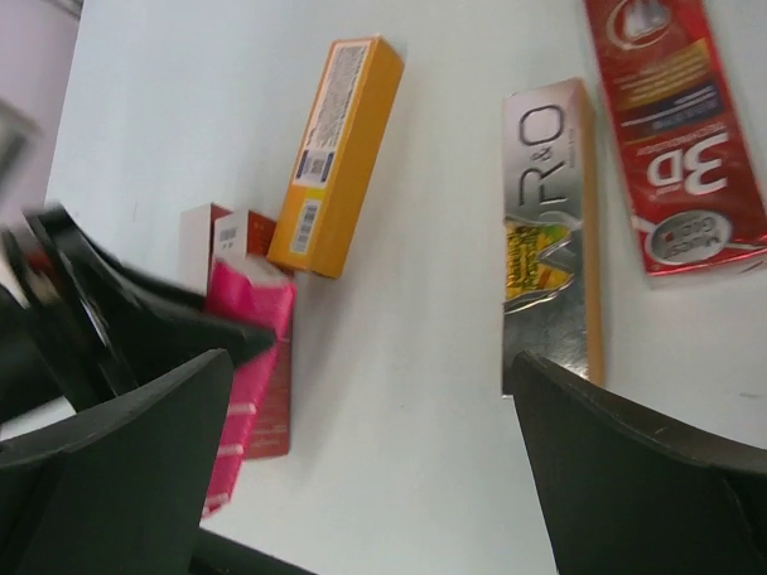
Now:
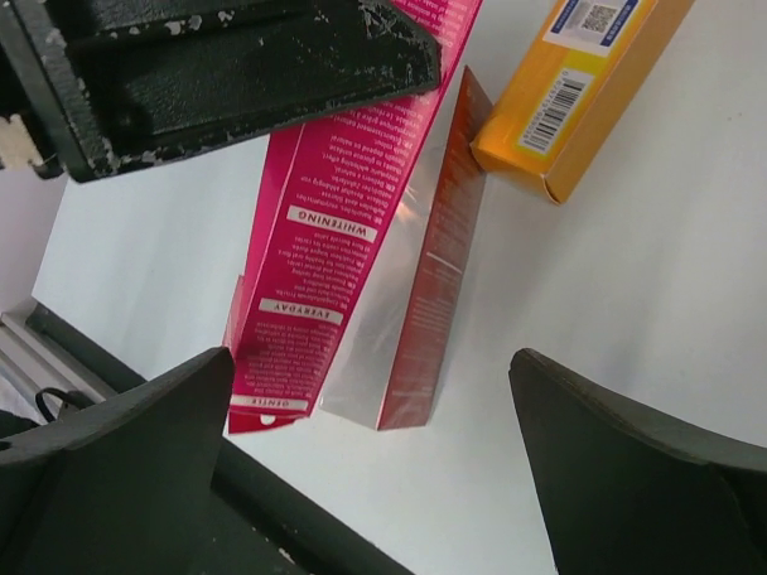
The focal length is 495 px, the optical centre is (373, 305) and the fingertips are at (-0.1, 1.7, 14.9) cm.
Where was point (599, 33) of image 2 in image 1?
[319, 175]
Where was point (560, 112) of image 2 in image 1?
[308, 226]
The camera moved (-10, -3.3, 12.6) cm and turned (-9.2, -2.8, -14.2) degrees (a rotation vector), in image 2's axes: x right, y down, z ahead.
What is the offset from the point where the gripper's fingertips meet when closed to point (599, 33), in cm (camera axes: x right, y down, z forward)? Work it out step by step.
Match in image 1: (319, 175)
Lens distortion: small
Corrected for the turn = (319, 175) rotated by (9.2, 2.8, 14.2) degrees = (386, 80)
Shift in x = 386 - 599 = -213 px
Pixels from centre = 386 - 373 = 13 px
Depth = (focal length × move right - pixels from centre × move ahead) / shift = (495 × (-10) - 13 × 12.6) / (-213) = (-4950 - 163.8) / (-213) = -5113.8 / (-213) = 24.0 cm
Right of the camera ≈ 11.1 cm
Down from the camera ≈ -13.4 cm
From the fingertips = (right, down, depth) - fingertips = (11.1, -13.4, 24.0) - (-0.1, 1.7, 14.9) = (11.2, -15.1, 9.1) cm
Is that point where the fingertips would close? no
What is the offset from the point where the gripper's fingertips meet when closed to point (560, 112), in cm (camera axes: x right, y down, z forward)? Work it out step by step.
Match in image 1: (308, 226)
Lens distortion: small
Corrected for the turn = (308, 226) rotated by (9.2, 2.8, 14.2) degrees = (362, 132)
Shift in x = 362 - 560 = -198 px
Pixels from centre = 362 - 373 = -11 px
Depth = (focal length × move right - pixels from centre × move ahead) / shift = (495 × (-10) - (-11) × 12.6) / (-198) = (-4950 - (-138.6)) / (-198) = -4811.4 / (-198) = 24.3 cm
Right of the camera ≈ 9.3 cm
Down from the camera ≈ -9.6 cm
From the fingertips = (right, down, depth) - fingertips = (9.3, -9.6, 24.3) - (-0.1, 1.7, 14.9) = (9.4, -11.3, 9.4) cm
Is that point where the fingertips would close? no
